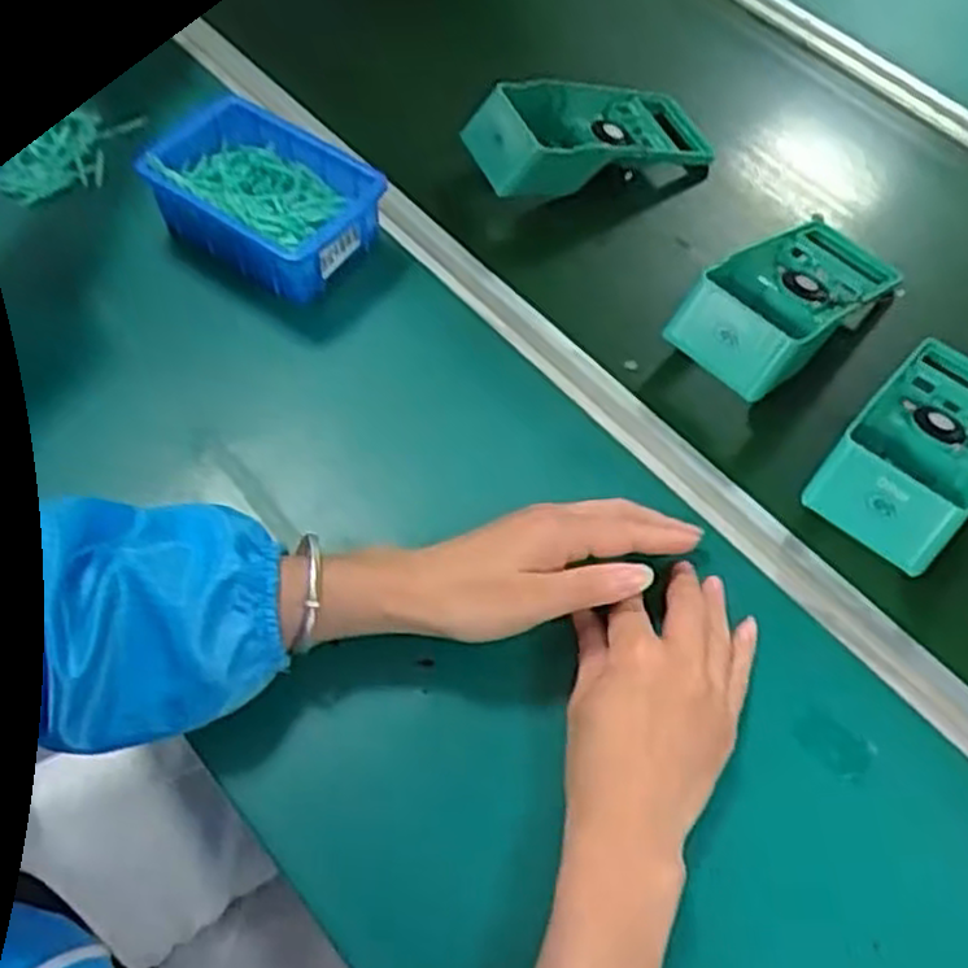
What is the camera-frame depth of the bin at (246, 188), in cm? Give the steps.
Edge pixels: (167, 134), (365, 249)
True size parallel to the image plane ≈ 15.6 cm
Size in pixels = √((365 − 167)² + (249 − 134)²) = 229 px
Focal length ≈ 960 px
Distance from the camera = focal length × true size ÷ size in pixels = 960 × 15.6 ÷ 229 = 65.4 cm
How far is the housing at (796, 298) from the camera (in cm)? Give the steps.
Edge pixels: (698, 366), (852, 240)
True size parallel to the image plane ≈ 13.4 cm
Size in pixels = √((852 − 698)² + (366 − 240)²) = 199 px
Distance from the camera = focal length × true size ÷ size in pixels = 960 × 13.4 ÷ 199 = 64.6 cm
